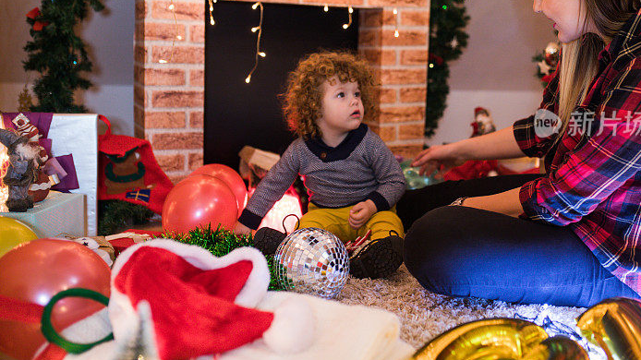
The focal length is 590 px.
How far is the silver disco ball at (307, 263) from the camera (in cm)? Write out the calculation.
Edges: (273, 263), (349, 263)
Physical span ≈ 16.2 cm
Span in the image = 349 - 273 = 76 px
Distance = focal length · physical span / span in the image = 590 · 16.2 / 76 = 125.8 cm
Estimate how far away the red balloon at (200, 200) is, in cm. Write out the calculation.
Edges: (162, 211), (238, 211)
Physical span ≈ 24.1 cm
Span in the image = 238 - 162 = 76 px
Distance = focal length · physical span / span in the image = 590 · 24.1 / 76 = 187.1 cm
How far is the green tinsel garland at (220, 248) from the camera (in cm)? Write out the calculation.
Edges: (162, 232), (280, 289)
Physical span ≈ 33.7 cm
Span in the image = √((280 - 162)² + (289 - 232)²) = 131 px
Distance = focal length · physical span / span in the image = 590 · 33.7 / 131 = 151.8 cm
